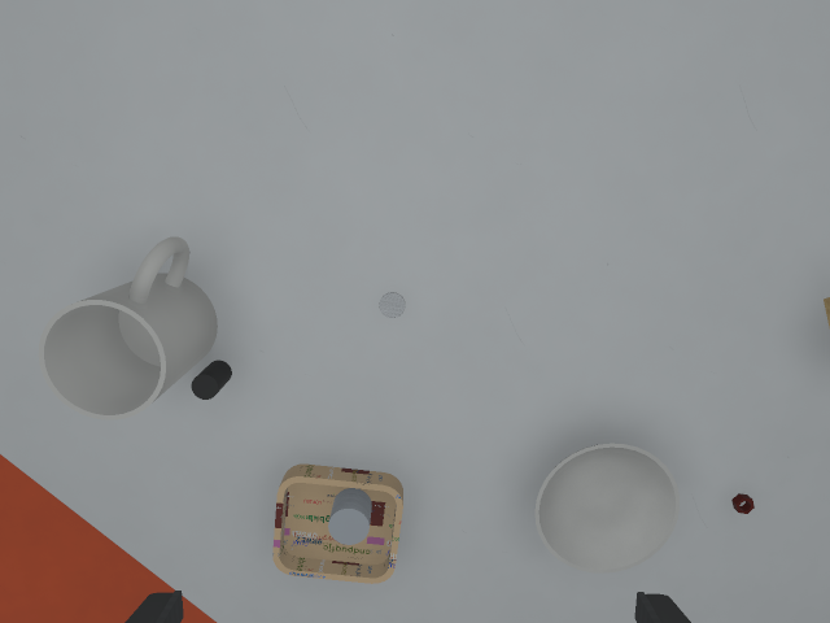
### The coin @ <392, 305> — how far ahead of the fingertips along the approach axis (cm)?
Roughly 29.9 cm.

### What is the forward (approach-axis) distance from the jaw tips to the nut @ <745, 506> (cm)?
Roughly 30.4 cm.

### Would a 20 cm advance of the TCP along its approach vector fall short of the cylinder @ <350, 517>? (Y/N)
Y.

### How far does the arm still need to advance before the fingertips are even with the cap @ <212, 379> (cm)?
Roughly 27.1 cm.

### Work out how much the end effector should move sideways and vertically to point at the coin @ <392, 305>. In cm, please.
Left by 1.4 cm, up by 0.5 cm.

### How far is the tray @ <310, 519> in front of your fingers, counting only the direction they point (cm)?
Roughly 30.3 cm.

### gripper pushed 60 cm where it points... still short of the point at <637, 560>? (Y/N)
N.

